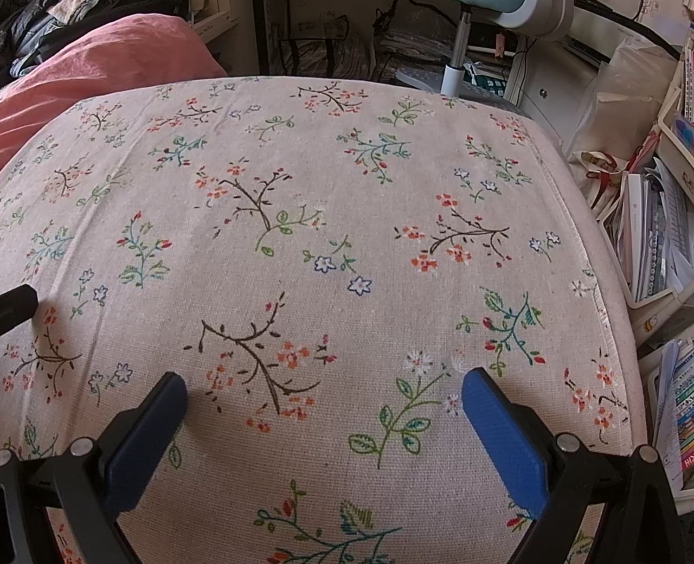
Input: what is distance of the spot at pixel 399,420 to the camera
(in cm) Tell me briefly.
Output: Somewhere near 10.4 centimeters.
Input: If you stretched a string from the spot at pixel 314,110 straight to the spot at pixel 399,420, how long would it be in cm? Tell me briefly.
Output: It comes to 20.3 centimeters.
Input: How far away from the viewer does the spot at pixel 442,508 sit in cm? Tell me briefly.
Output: Depth: 8.5 centimeters.
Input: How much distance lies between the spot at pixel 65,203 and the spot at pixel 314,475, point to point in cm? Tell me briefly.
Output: 21.7 centimeters or so.
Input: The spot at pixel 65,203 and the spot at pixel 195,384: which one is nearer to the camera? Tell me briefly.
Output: The spot at pixel 195,384 is closer.
